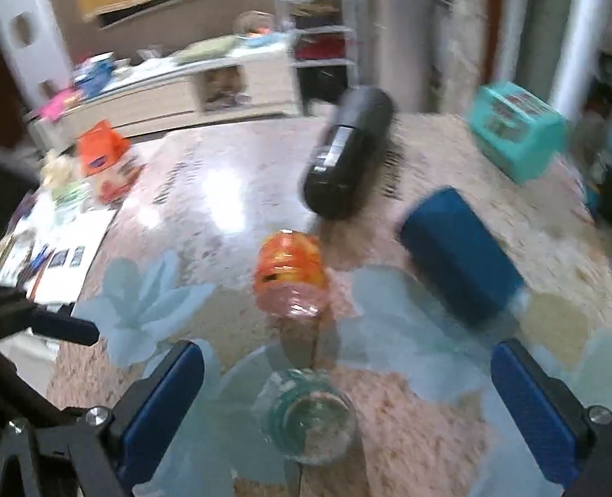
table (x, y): (430, 477)
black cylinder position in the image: (348, 160)
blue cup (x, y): (460, 256)
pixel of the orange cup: (292, 273)
